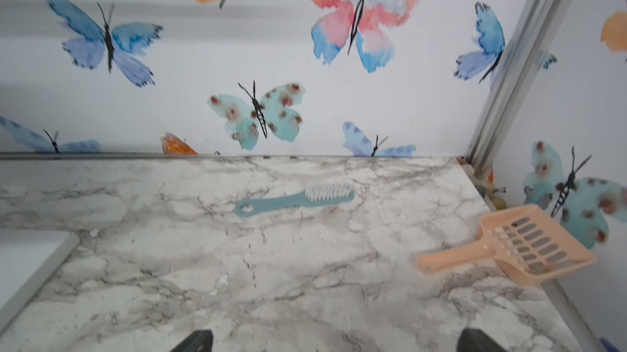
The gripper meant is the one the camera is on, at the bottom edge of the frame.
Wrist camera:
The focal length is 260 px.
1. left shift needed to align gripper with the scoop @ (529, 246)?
no
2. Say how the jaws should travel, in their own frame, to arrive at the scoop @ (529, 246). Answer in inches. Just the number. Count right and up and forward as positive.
(9.4, -4.0, 7.9)
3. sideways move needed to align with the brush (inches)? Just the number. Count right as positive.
-2.1
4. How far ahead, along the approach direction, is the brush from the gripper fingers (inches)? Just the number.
10.3
